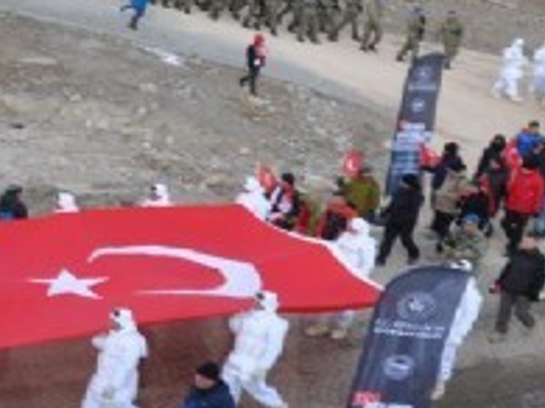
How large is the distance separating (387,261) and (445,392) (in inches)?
147

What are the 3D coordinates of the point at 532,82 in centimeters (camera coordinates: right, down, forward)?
(491, -230, 2846)

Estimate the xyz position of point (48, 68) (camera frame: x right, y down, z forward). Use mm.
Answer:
(-3594, -2181, 23307)

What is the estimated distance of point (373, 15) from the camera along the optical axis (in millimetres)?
29950

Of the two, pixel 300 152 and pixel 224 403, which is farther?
pixel 300 152

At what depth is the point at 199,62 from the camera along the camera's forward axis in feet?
84.1

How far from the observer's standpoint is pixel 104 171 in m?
19.7

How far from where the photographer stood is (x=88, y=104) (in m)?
22.0

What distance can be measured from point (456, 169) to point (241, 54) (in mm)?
8281

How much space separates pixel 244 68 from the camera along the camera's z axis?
84.4 ft

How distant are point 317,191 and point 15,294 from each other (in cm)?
808

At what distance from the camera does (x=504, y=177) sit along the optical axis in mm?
18823

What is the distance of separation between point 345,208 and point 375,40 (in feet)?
45.5

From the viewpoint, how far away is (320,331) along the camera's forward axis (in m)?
16.0

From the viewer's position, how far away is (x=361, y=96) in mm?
25705

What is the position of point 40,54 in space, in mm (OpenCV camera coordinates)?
(-3843, -2480, 24020)

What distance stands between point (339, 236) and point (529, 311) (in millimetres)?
2440

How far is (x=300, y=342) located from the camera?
15.8 m

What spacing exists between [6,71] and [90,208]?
17.1ft
